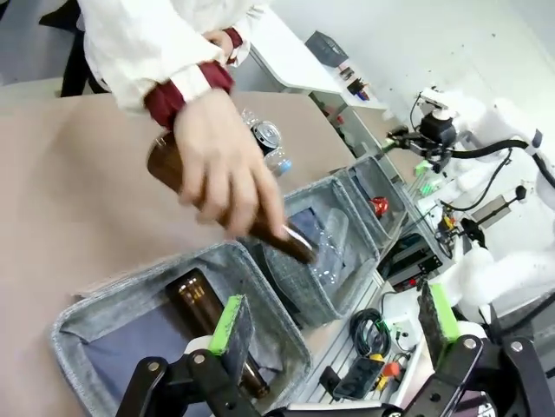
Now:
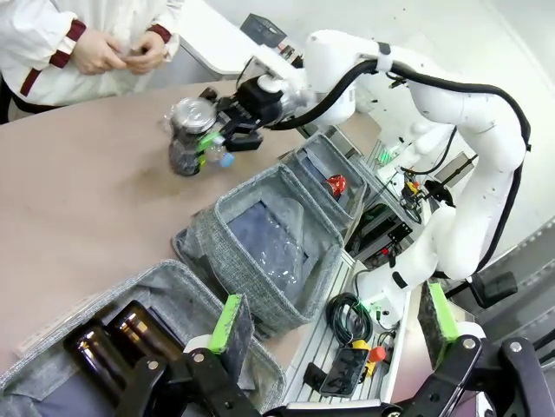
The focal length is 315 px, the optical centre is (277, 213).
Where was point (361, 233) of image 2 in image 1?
[392, 260]
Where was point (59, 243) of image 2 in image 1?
[131, 209]
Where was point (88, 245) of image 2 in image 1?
[156, 216]
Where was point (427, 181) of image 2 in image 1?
[463, 218]
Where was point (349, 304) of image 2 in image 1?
[373, 320]
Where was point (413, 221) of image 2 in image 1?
[444, 255]
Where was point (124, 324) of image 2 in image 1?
[184, 286]
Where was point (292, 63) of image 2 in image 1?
[351, 84]
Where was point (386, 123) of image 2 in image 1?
hidden
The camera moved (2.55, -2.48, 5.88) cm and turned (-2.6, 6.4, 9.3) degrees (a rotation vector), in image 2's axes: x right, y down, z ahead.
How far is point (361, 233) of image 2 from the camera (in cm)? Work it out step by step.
Same point in image 1: (392, 260)
Lens distortion: too large to triangulate
Depth by eye: about 216.2 cm
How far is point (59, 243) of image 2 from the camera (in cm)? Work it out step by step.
Same point in image 1: (131, 209)
Lens distortion: too large to triangulate
Depth by eye: about 33.6 cm
